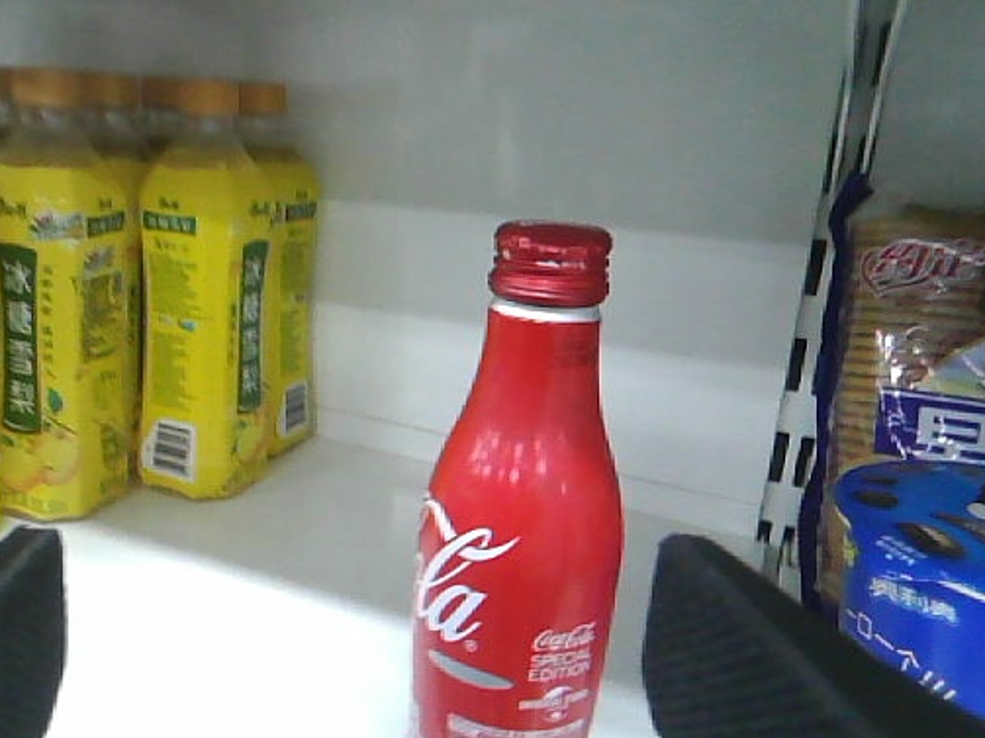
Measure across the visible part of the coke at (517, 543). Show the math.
True size ≈ 5.1 cm
Endpoints: (419, 535), (622, 553)
Size in pixels = sqrt((622 - 419)^2 + (553 - 535)^2) = 204 px
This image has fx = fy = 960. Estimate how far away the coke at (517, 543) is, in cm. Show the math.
Distance from the camera = focal length * true size / size in pixels = 960 * 5.1 / 204 = 24.0 cm
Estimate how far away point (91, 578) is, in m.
0.431
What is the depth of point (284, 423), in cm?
57.1
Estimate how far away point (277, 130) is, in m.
0.566
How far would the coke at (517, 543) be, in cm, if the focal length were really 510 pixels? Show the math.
Distance from the camera = focal length * true size / size in pixels = 510 * 5.1 / 204 = 12.8 cm
